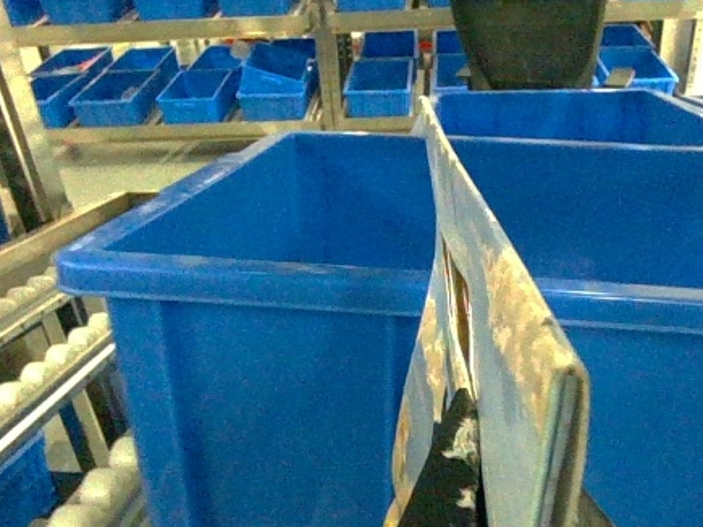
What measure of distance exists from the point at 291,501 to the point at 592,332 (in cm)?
16.4

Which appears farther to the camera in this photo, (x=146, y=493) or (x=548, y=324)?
(x=146, y=493)

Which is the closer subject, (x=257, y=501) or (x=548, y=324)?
(x=548, y=324)

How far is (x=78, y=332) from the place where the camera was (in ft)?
2.295

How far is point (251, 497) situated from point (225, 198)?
211 millimetres

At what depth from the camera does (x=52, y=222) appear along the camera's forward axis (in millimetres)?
1010

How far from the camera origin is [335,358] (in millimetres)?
280

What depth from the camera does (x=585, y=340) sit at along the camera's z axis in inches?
10.01

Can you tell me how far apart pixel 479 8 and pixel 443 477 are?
6.326 ft

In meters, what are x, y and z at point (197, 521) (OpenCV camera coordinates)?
(-0.075, 0.127, 0.328)

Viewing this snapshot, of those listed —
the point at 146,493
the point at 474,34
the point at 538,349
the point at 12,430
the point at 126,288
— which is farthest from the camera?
the point at 474,34

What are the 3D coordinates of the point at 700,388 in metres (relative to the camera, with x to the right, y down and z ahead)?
(0.144, 0.052, 0.255)

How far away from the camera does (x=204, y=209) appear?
415 millimetres

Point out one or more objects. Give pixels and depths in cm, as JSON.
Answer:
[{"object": "big blue plastic bins", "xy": [277, 333], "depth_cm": 28.2}, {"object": "thin stiff panel", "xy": [509, 351], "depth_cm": 7.8}]

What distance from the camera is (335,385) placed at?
0.286 metres

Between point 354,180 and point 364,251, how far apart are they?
7.4cm

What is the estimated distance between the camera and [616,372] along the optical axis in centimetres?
25.8

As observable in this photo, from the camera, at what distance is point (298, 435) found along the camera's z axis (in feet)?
0.985
